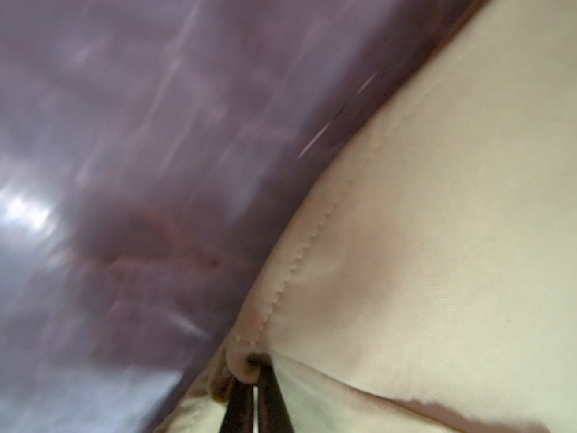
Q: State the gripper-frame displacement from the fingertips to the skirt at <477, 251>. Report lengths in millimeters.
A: 66 millimetres to the right, 39 millimetres up, 13 millimetres forward
